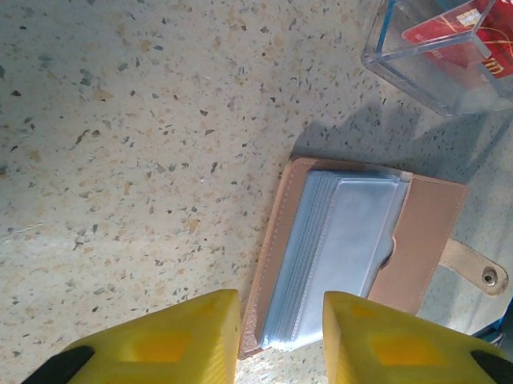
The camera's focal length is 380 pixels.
Q1. Lateral shift needed to align the end effector with the tan wallet?
A1. About 3.8 in to the right.

Q2. What forward distance along the tool axis separates the fingertips from the tan wallet?
A2. Estimated 5.5 in.

